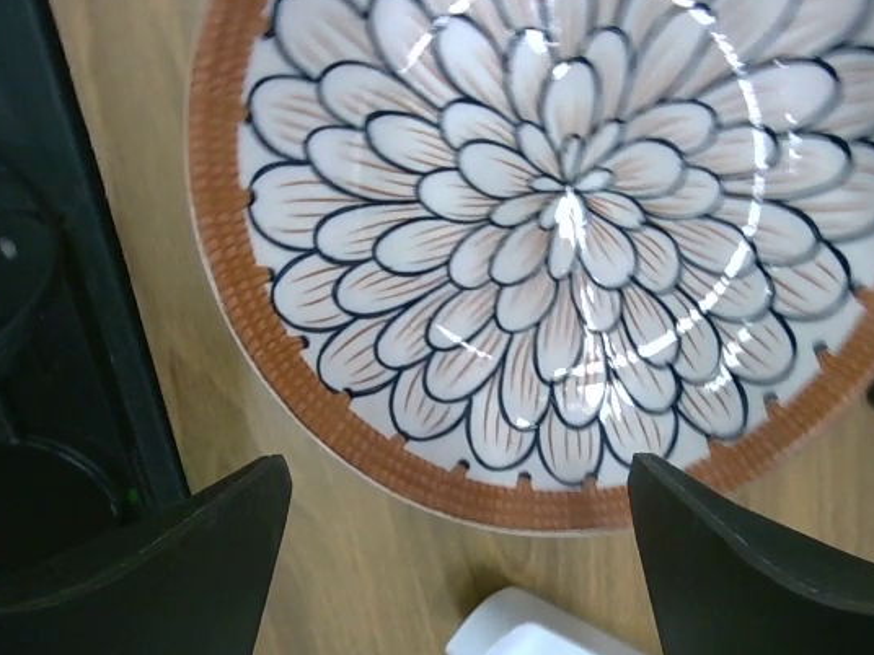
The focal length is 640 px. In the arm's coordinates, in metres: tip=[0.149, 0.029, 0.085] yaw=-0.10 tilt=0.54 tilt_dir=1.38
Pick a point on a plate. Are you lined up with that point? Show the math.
Plate: pixel (532, 238)
Going straight down, the gripper lands at: (451, 385)
Offset right in the picture ≈ 0.026 m
Offset up in the picture ≈ 0.045 m
Picture right, in the arm's axes = (cos(yaw), sin(yaw)) = (cos(-0.10), sin(-0.10)) = (0.995, -0.100)
Picture up, in the arm's axes = (-sin(yaw), cos(yaw)) = (0.100, 0.995)
Move = offset right * picture right + offset up * picture up = 0.026 * (0.995, -0.100) + 0.045 * (0.100, 0.995) = (0.030, 0.042) m
Goal = tip + move = (0.149, 0.029) + (0.030, 0.042) = (0.179, 0.071) m
Distance to move = sqrt(0.030^2 + 0.042^2) = 0.052 m
Lined up (within 0.02 m)? 0.052 >= 0.02, so no
